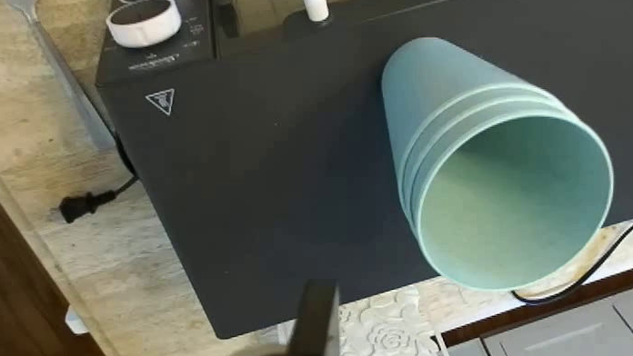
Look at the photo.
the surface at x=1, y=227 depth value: 167 cm.
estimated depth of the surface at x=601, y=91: 43 cm.
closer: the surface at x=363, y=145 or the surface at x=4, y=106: The surface at x=363, y=145.
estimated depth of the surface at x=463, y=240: 32 cm.
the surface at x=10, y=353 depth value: 185 cm.
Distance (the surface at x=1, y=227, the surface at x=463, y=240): 158 cm.
